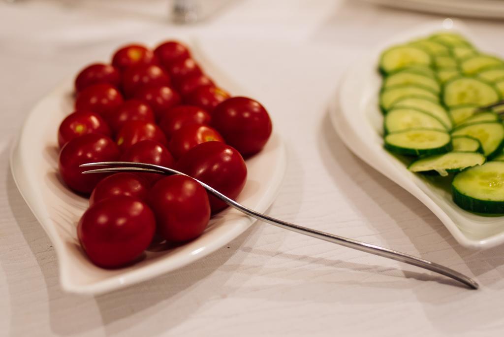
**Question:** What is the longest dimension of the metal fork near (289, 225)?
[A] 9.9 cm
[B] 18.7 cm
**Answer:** B

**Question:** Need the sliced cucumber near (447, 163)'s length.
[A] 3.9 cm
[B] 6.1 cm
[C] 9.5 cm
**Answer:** A

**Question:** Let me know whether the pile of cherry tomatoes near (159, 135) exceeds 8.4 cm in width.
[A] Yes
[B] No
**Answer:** A

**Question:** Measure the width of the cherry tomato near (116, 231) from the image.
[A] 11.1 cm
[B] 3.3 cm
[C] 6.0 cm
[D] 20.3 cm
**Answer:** B

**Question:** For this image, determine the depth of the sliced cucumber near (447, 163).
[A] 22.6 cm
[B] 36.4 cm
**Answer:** B

